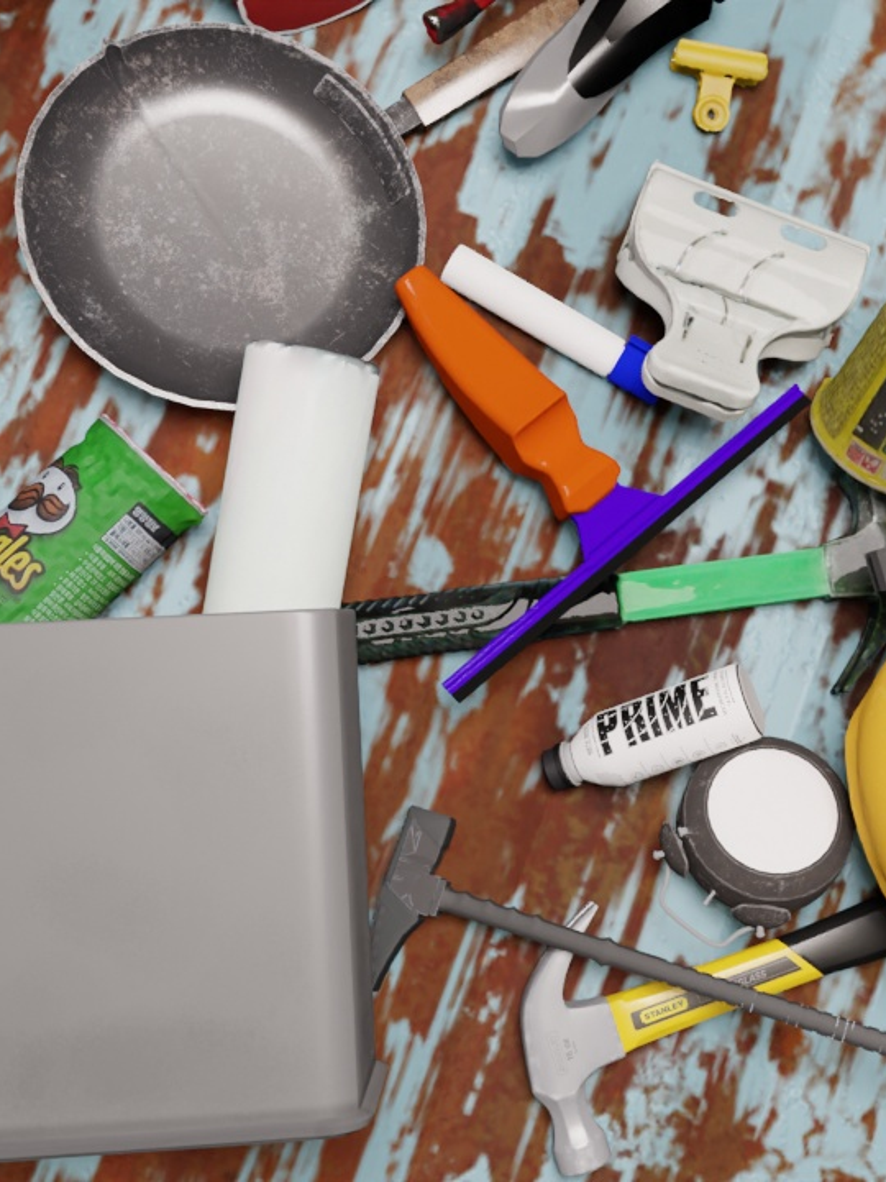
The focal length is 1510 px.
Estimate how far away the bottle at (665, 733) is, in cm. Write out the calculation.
Opposite edges: (542, 774), (755, 698)
True size ≈ 11.8 cm
Size in the image = √((755 - 542)² + (774 - 698)²) = 226 px
Depth = focal length × true size / size in the image = 1510 × 11.8 / 226 = 78.8 cm
